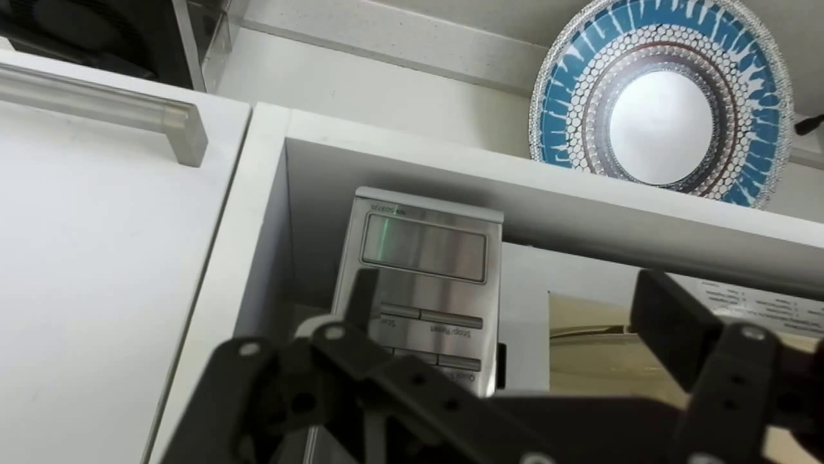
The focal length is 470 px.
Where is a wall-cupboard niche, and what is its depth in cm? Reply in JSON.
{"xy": [335, 169], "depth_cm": 27.5}
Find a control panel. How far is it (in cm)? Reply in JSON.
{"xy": [431, 293], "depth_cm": 24.9}
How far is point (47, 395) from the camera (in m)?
0.191
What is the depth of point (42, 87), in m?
0.201
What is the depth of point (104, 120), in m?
0.209
